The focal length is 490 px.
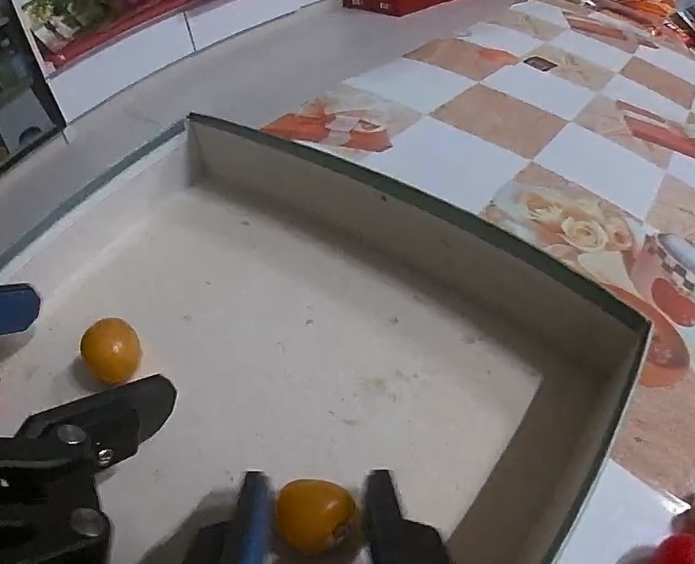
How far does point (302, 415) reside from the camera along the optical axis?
144 millimetres

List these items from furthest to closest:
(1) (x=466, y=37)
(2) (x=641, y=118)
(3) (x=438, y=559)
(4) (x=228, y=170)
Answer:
(1) (x=466, y=37) > (2) (x=641, y=118) > (4) (x=228, y=170) > (3) (x=438, y=559)

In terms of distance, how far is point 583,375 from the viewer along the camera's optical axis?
14.8 centimetres

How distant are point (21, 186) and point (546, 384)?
5.256ft

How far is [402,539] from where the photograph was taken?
8.6cm

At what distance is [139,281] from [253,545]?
0.441 feet

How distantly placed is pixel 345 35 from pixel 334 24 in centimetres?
15.2

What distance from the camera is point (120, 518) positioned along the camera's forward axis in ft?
0.397

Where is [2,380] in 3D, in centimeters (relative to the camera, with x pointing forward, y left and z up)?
(15.6, 13.8, -3.4)

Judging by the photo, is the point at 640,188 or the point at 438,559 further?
the point at 640,188

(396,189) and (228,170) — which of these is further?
(228,170)

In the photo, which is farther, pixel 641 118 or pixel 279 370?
pixel 641 118

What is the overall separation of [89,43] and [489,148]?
1604 millimetres

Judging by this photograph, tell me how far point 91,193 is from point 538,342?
189 millimetres

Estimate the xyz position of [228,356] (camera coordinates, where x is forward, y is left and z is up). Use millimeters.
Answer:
(160, 40, -25)

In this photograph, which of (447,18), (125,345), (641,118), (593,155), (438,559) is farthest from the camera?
(447,18)

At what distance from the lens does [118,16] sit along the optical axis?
144.0 cm

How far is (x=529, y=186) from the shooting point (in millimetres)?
222

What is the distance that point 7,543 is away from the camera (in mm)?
60

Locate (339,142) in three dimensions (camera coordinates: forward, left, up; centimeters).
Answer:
(25.0, 0.3, 7.4)

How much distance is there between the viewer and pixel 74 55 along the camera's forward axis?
1295mm

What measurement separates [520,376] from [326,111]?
190 mm

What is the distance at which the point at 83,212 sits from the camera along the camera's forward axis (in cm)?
19.0
